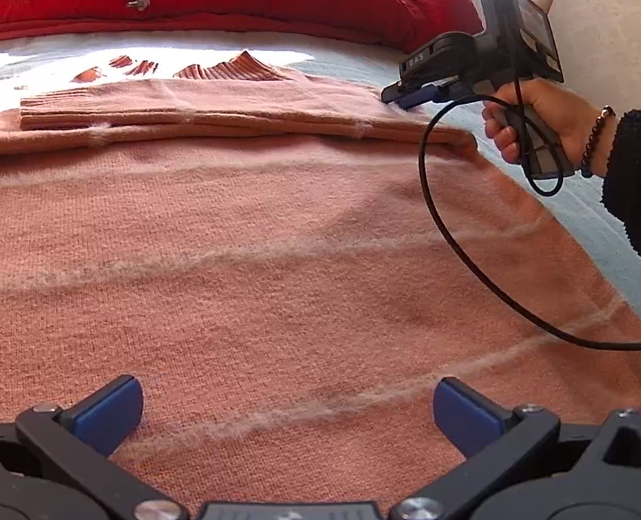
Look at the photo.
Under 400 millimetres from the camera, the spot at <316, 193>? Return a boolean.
true
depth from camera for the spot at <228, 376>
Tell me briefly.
About 168 millimetres from the camera.
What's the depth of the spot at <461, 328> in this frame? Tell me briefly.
230 millimetres.
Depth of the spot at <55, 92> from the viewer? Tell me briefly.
300 millimetres or so.
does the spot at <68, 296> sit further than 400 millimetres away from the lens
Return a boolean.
false
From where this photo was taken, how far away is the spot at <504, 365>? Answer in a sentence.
That's 214 millimetres.
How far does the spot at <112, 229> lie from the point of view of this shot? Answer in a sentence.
The spot at <112, 229> sits about 211 millimetres away.
